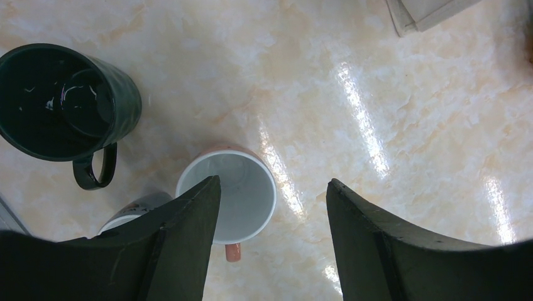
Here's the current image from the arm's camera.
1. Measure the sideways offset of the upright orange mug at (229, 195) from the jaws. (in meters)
0.046 m left
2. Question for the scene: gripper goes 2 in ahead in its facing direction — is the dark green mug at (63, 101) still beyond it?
yes
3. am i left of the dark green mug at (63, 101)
no
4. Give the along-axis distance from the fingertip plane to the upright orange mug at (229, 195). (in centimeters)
7.7 cm
